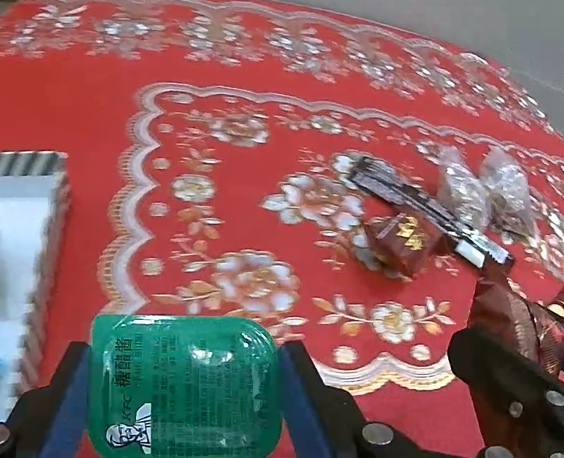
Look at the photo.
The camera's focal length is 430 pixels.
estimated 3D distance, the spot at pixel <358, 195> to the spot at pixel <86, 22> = 38 cm
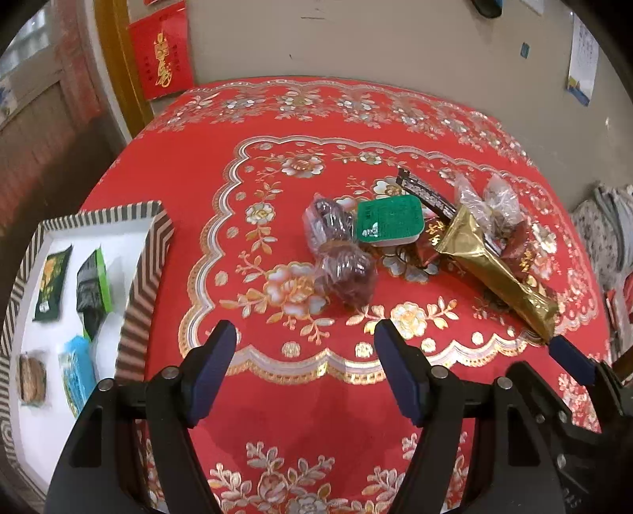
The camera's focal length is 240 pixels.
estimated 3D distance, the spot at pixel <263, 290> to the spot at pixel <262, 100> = 36 cm
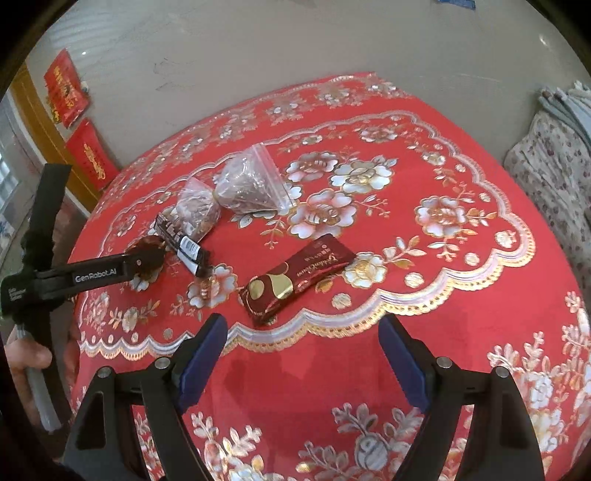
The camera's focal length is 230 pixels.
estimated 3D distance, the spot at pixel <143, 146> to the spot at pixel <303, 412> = 77 cm
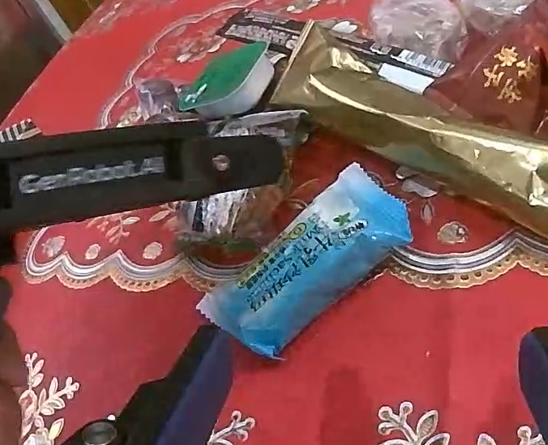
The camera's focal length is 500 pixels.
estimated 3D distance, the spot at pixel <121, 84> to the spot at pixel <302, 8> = 17 cm
